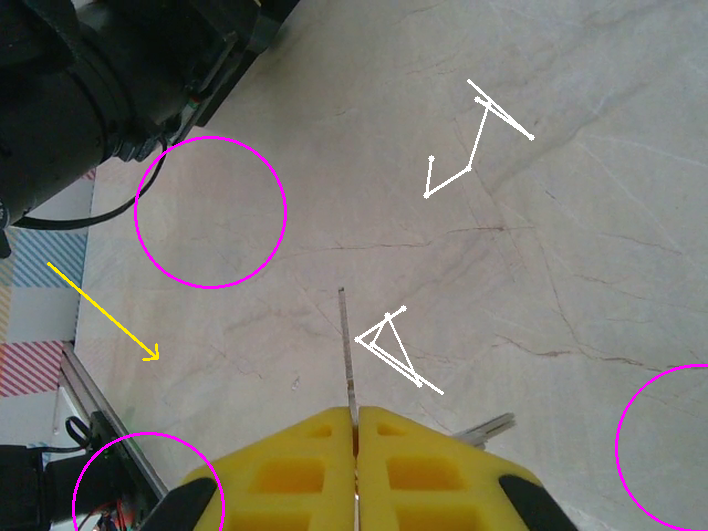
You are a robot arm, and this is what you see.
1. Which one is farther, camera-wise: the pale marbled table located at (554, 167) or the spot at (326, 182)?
spot at (326, 182)
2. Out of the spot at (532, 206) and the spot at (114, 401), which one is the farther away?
spot at (114, 401)
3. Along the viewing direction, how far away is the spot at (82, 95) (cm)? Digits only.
16.4
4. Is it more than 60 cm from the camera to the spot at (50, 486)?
No.
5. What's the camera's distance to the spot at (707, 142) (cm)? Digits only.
13.5
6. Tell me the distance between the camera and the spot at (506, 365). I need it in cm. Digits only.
17.8
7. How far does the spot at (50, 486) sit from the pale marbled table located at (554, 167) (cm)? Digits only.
50.7
